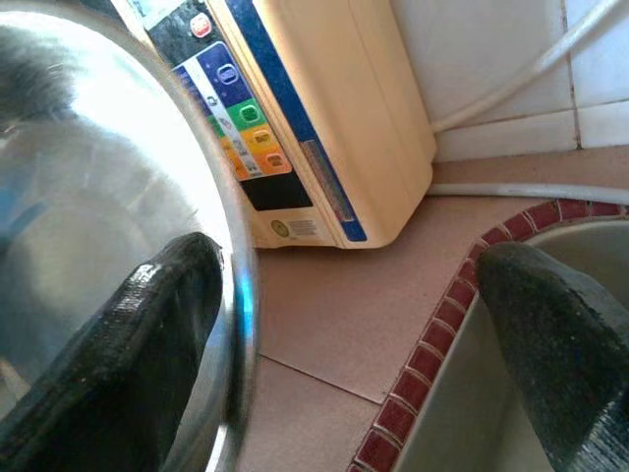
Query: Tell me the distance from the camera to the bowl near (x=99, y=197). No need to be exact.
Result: approx. 13 cm
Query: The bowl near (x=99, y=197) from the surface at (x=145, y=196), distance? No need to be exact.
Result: approx. 2 cm
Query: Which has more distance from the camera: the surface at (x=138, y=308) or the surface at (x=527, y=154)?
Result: the surface at (x=527, y=154)
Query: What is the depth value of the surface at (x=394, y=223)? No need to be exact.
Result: approx. 31 cm
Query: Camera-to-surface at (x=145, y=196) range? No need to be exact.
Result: approx. 13 cm
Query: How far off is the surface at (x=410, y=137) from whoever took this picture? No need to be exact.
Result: approx. 32 cm
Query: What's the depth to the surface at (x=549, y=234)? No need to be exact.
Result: approx. 28 cm
